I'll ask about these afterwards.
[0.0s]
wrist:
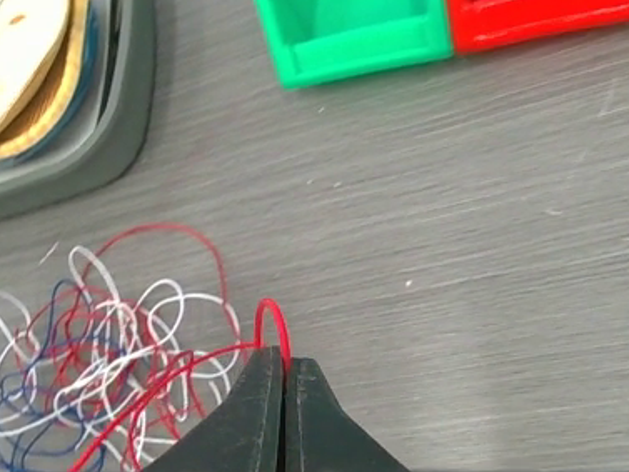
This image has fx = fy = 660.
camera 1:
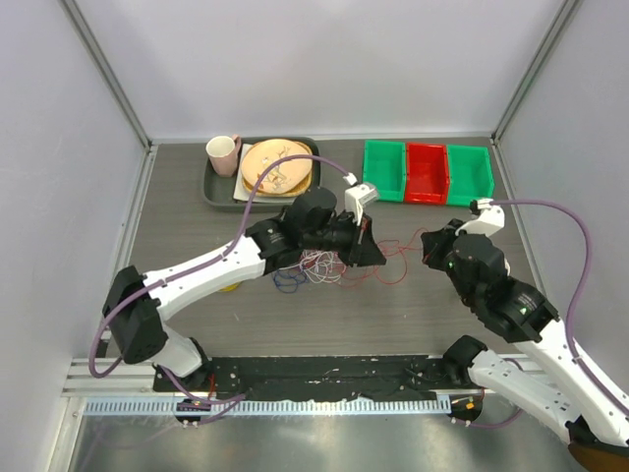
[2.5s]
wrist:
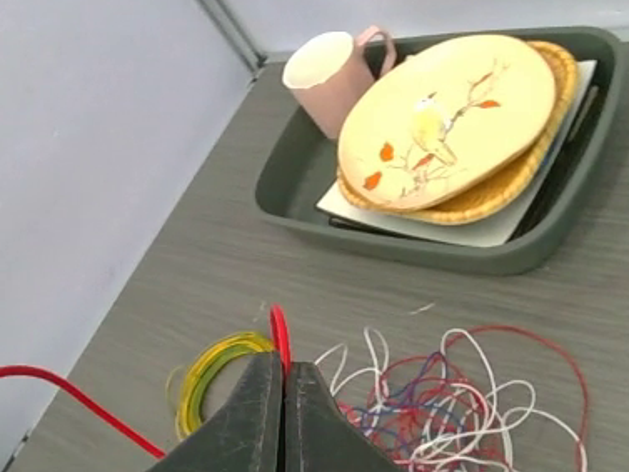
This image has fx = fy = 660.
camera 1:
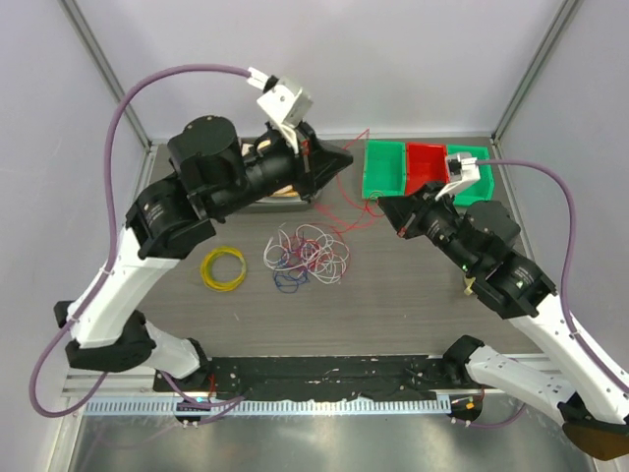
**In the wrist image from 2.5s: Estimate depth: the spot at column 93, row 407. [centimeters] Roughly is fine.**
72

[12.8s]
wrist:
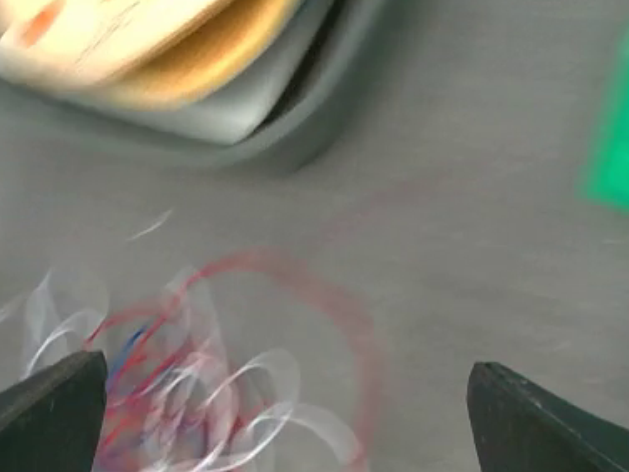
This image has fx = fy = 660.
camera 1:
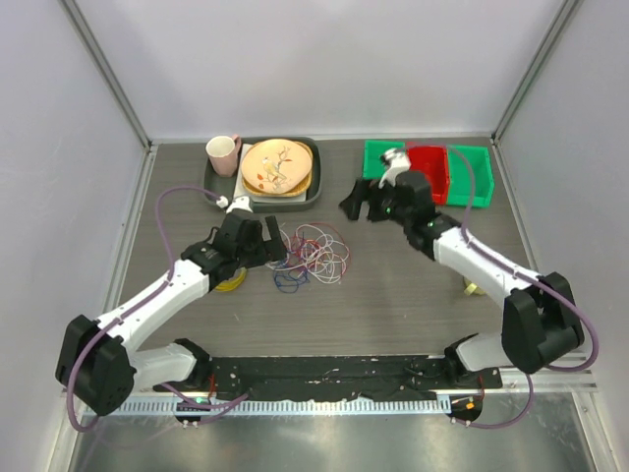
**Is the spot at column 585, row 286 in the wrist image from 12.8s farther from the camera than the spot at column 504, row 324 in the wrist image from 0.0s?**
no

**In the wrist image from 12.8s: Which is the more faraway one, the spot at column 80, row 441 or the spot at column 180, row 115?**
spot at column 180, row 115

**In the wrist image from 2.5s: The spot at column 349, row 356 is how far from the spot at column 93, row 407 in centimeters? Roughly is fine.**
32

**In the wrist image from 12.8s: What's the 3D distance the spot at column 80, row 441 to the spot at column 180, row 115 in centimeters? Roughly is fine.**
22

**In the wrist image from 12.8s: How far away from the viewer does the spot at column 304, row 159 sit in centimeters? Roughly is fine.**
36

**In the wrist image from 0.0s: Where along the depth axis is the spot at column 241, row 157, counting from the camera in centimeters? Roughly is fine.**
50

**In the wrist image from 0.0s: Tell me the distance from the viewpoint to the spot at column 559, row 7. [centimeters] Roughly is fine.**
40

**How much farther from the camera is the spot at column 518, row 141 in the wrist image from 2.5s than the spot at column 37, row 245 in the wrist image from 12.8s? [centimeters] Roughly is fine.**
12

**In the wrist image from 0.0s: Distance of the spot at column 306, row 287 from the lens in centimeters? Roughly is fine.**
44

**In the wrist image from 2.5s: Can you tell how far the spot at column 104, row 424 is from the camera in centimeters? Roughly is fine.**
71

